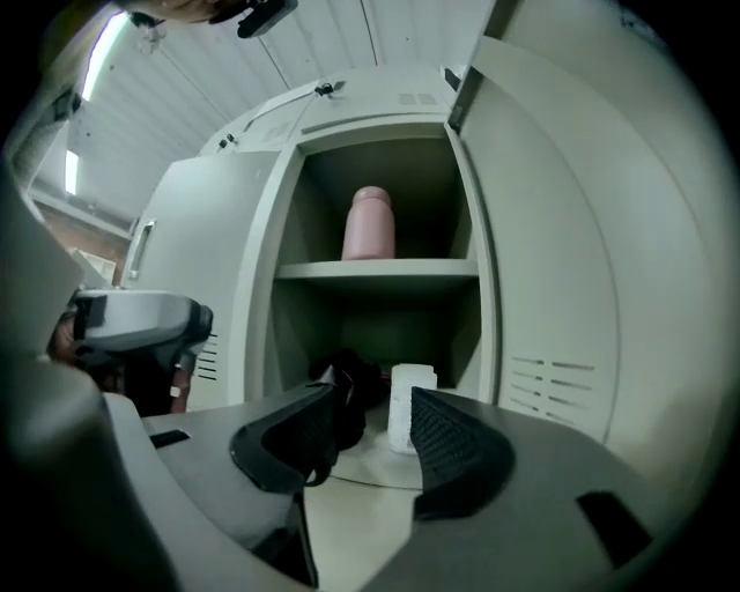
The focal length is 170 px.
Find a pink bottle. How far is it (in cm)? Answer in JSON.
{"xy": [371, 229], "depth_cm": 22.8}
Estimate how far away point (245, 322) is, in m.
0.176
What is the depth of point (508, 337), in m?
0.122
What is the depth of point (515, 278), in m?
0.118
